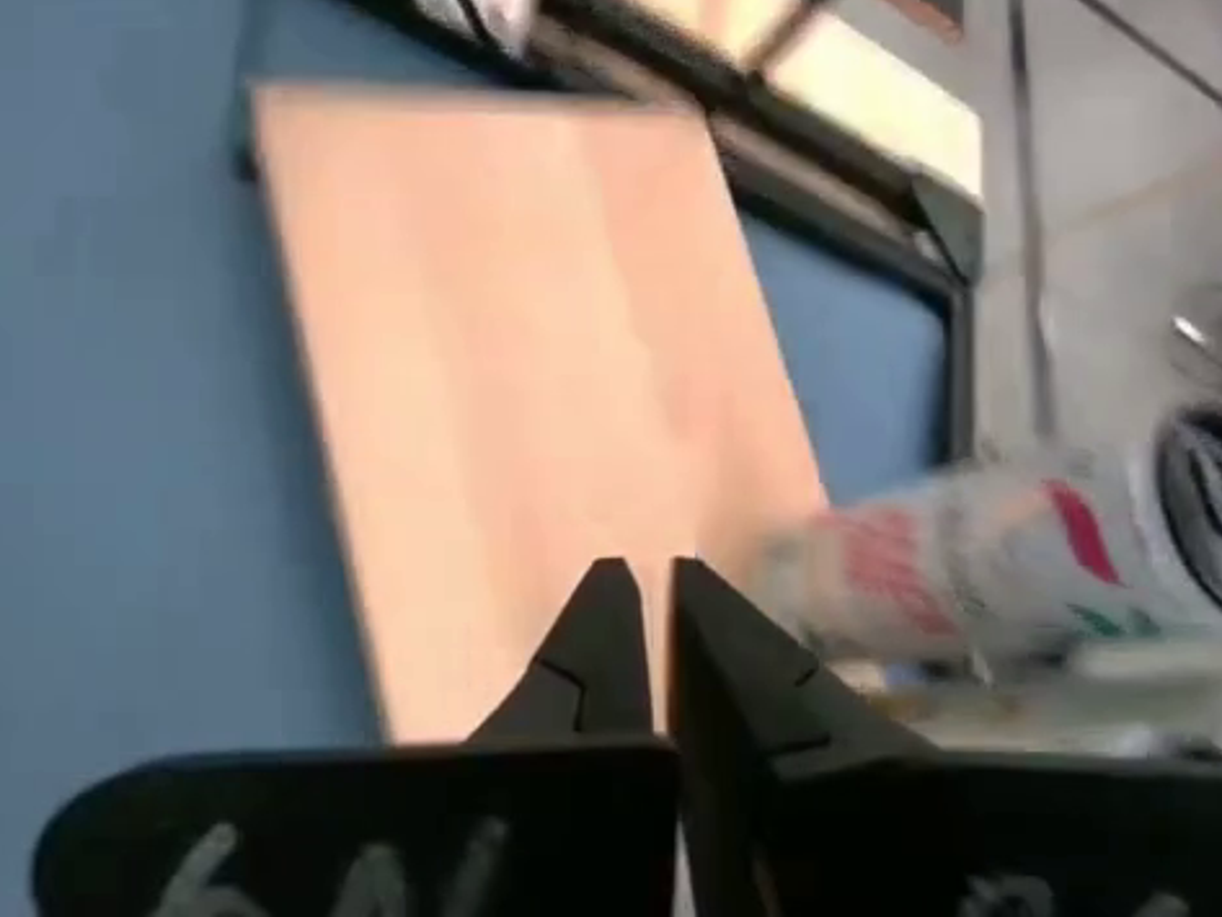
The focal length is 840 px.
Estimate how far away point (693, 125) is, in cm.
36.2
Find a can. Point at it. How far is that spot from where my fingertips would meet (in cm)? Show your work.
Where the fingertips would meet: pixel (665, 600), depth ~ 10.9 cm
Can: pixel (1063, 546), depth ~ 21.0 cm
Ahead = object depth - fingertip depth = 21.0 - 10.9 = 10.1 cm
Right of the fingertips ~ 11.0 cm
Down from the fingertips ~ 0.4 cm
Distance = sqrt(ahead**2 + right**2 + down**2) = sqrt(10.1**2 + 11.0**2 + 0.4**2) = 14.9 cm
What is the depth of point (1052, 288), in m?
2.040
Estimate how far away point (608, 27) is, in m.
0.392
